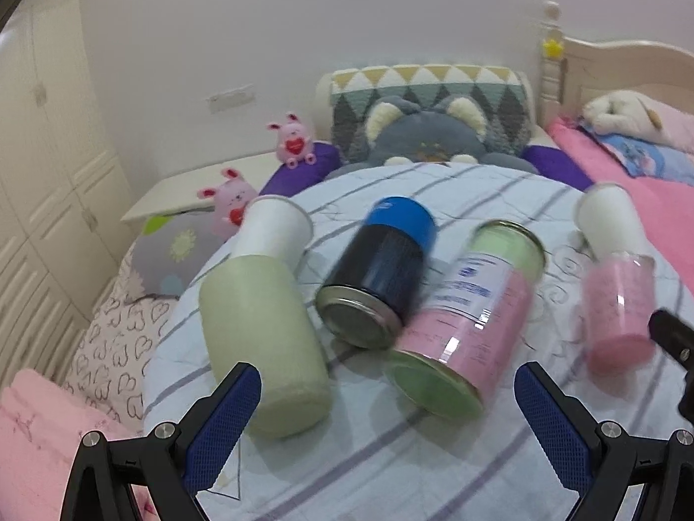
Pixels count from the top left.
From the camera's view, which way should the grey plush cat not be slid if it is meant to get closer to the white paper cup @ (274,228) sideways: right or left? Right
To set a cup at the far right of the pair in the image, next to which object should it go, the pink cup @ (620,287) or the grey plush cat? The pink cup
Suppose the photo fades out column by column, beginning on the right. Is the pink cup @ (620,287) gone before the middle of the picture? Yes
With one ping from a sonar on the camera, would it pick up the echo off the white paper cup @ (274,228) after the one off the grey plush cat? No
